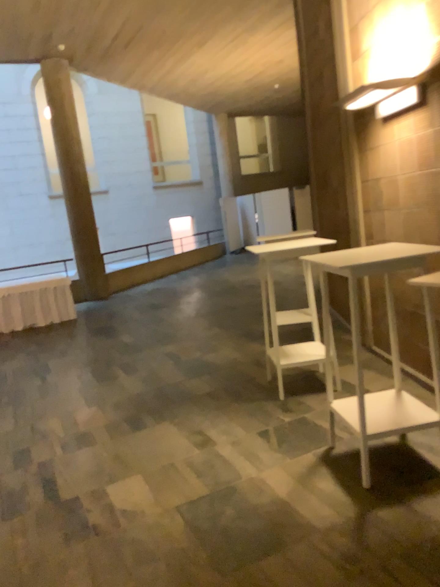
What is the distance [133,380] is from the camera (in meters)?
4.55

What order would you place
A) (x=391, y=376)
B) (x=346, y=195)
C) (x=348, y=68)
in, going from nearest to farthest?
1. (x=391, y=376)
2. (x=348, y=68)
3. (x=346, y=195)

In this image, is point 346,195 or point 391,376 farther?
point 346,195

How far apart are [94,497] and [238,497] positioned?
2.69ft

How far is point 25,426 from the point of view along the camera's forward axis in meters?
3.83

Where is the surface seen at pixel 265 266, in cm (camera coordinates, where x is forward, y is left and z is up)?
(369, -36, 16)

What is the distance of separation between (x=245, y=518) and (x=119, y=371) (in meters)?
2.75

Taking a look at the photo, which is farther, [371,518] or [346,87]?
[346,87]

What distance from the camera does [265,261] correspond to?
12.0 ft

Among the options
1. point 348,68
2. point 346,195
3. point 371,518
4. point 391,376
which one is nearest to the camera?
point 371,518

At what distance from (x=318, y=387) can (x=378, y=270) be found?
5.83 ft

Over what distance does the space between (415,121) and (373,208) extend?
99cm

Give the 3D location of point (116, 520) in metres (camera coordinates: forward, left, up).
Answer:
(2.48, 0.52, -1.19)

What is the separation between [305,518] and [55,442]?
6.45 feet

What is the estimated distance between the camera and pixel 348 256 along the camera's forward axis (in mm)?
2521

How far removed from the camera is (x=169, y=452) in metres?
3.13

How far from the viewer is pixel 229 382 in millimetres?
4199

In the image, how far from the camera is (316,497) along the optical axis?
2.45 metres

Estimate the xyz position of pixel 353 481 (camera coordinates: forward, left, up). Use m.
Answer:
(2.55, -0.70, -1.02)

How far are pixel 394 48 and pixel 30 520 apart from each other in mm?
3775

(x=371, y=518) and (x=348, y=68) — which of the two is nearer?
(x=371, y=518)

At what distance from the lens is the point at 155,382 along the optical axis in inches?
174

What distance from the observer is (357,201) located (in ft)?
15.0
